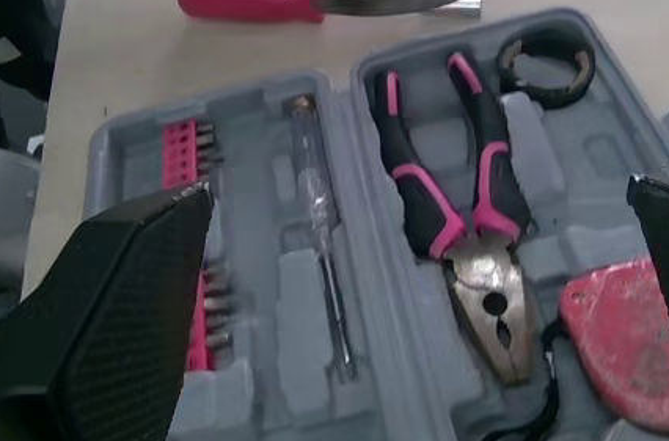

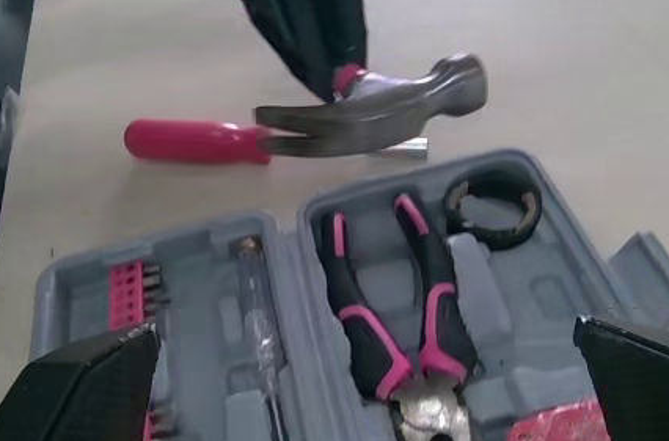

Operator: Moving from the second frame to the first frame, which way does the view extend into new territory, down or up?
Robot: Down
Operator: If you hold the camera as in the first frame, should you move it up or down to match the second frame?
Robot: Up
